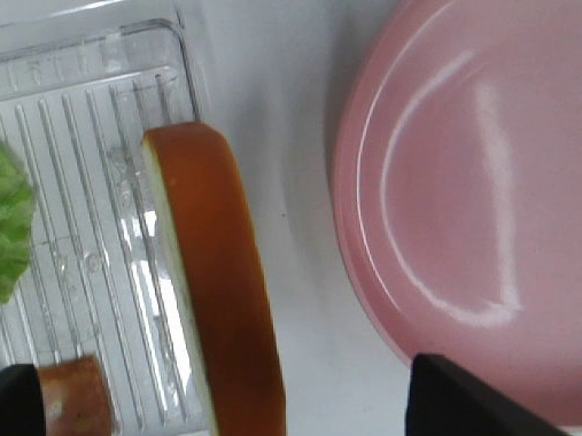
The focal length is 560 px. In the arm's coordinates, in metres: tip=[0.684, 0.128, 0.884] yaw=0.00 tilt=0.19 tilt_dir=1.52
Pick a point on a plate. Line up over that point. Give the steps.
Plate: at (462, 166)
Where the gripper would land: (219, 373)
Gap right in the picture ≈ 0.112 m
Gap up in the picture ≈ 0.047 m
Picture right, in the arm's axes = (cos(yaw), sin(yaw)) = (cos(0.00), sin(0.00)) = (1.000, 0.000)
Picture up, in the arm's axes = (-sin(yaw), cos(yaw)) = (0.000, 1.000)
Move = gap right * picture right + gap up * picture up = 0.112 * (1.000, 0.000) + 0.047 * (0.000, 1.000) = (0.112, 0.047) m
Goal = tip + move = (0.684, 0.128) + (0.112, 0.047) = (0.796, 0.175) m
Length of the move = sqrt(0.112^2 + 0.047^2) = 0.121 m
Already lined up (within 0.02 m)? 0.121 >= 0.02, so no
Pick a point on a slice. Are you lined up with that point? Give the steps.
Slice: at (204, 224)
Where the gripper would land: (219, 373)
Gap right in the picture ≈ -0.004 m
Gap up in the picture ≈ 0.035 m
Picture right, in the arm's axes = (cos(yaw), sin(yaw)) = (cos(0.00), sin(0.00)) = (1.000, 0.000)
Picture up, in the arm's axes = (-sin(yaw), cos(yaw)) = (0.000, 1.000)
Move = gap right * picture right + gap up * picture up = -0.004 * (1.000, 0.000) + 0.035 * (0.000, 1.000) = (-0.004, 0.035) m
Goal = tip + move = (0.684, 0.128) + (-0.004, 0.035) = (0.680, 0.163) m
Length of the move = sqrt((-0.004)^2 + 0.035^2) = 0.035 m
Lined up (within 0.02 m)? 0.035 >= 0.02, so no
